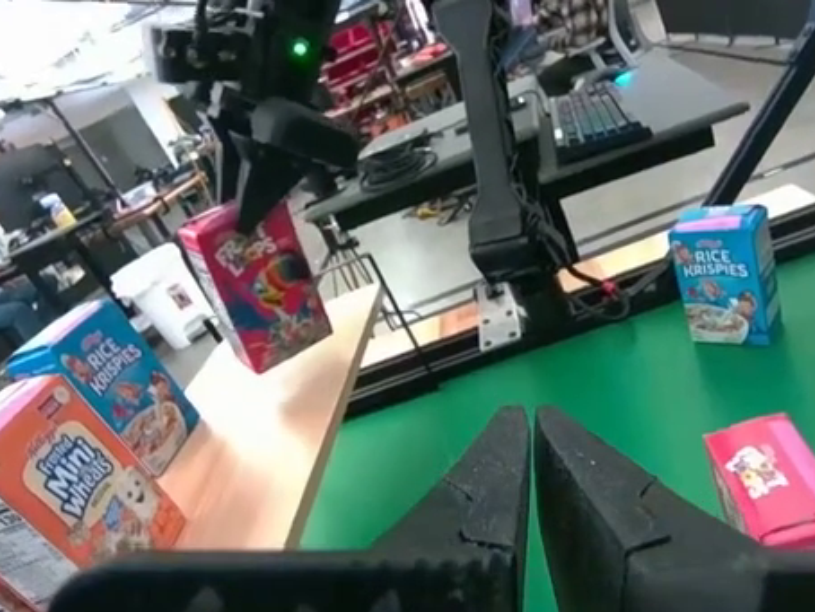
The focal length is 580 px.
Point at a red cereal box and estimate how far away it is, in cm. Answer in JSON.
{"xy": [254, 275], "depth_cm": 44.7}
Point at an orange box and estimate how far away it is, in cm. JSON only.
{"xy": [31, 483], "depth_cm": 27.7}
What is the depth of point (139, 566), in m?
0.035
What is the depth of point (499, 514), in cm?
6.6
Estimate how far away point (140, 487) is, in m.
0.343
